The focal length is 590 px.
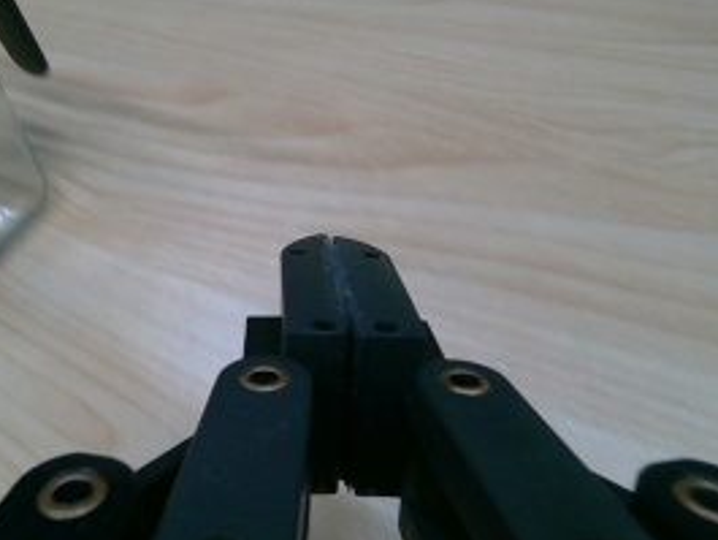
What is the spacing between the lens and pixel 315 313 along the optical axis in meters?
0.084

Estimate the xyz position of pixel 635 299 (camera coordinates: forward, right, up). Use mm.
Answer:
(163, 71, -8)

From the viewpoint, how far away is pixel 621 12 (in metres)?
0.260

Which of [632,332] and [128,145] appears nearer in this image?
[632,332]

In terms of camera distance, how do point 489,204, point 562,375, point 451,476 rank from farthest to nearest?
point 489,204 > point 562,375 > point 451,476

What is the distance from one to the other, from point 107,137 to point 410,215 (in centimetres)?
11.6

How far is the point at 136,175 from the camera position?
0.634ft

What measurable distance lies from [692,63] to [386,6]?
12.2cm

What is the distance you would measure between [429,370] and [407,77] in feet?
0.579

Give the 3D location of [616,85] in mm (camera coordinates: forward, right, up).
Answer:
(225, 92, 67)

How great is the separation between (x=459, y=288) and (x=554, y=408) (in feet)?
0.127

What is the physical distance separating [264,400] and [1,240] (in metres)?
0.149

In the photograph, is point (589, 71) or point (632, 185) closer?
point (632, 185)

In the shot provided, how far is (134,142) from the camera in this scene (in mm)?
205

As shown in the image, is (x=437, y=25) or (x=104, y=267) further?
(x=437, y=25)

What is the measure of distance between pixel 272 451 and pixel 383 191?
13.7cm

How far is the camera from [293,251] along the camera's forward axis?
11.1 cm

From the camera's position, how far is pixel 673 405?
5.66 inches

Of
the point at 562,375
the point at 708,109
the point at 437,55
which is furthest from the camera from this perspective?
the point at 437,55

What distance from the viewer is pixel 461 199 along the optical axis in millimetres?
186

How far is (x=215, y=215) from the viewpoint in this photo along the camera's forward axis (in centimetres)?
18.1

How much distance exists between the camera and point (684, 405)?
0.144 m

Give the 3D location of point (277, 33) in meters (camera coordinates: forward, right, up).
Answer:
(0.253, -0.036, 0.103)
